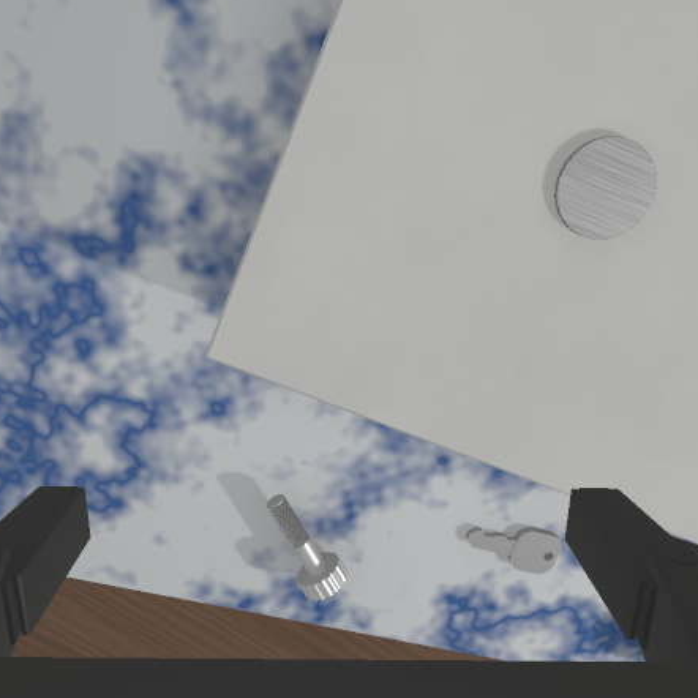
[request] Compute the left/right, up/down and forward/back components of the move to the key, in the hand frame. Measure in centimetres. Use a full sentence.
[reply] Getting the fingertips onto the key requires moving 7.9cm right, 8.6cm down and 12.6cm forward.
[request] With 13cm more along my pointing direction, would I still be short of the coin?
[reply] No
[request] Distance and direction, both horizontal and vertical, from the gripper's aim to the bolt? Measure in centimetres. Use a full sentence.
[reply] The gripper is lined up with the bolt once it moves 0.4cm left and 8.8cm down.
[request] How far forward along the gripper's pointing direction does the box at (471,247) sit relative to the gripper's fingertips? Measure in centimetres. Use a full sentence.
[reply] In the pointing direction, the distance still to close between the jaws and the box is 6.6cm.
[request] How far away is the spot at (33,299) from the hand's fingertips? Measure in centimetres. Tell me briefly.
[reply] Distance from the fingertips to the spot at (33,299): 15.9cm.
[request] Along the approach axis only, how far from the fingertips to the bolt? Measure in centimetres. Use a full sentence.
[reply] The remaining forward travel before the fingers are even with the bolt is 11.3cm.
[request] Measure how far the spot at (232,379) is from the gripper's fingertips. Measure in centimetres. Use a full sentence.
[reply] Distance from the claw tips to the spot at (232,379) is estimated at 12.9cm.
